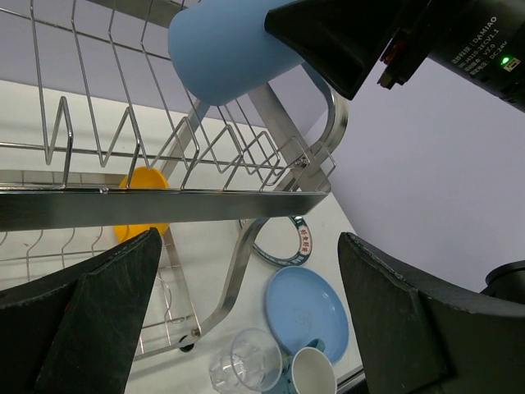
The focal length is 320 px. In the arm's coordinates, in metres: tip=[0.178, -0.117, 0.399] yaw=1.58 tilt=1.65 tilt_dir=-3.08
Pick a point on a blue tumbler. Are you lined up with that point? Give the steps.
Blue tumbler: pixel (225, 53)
Going straight down, the gripper lands: below the image
Error right in the image ≈ -0.034 m
Error up in the image ≈ 0.153 m
Image right, in the arm's axes = (cos(yaw), sin(yaw)) = (cos(1.58), sin(1.58)) = (-0.009, 1.000)
Image up, in the arm's axes = (-sin(yaw), cos(yaw)) = (-1.000, -0.009)
Move = error right × image right + error up × image up = -0.034 × (-0.009, 1.000) + 0.153 × (-1.000, -0.009) = (-0.153, -0.035) m
Target = tip + move = (0.178, -0.117) + (-0.153, -0.035) = (0.025, -0.152) m
Length of the move = √((-0.153)² + (-0.035)²) = 0.157 m
Lined up (within 0.02 m)? 0.157 ≥ 0.02, so no
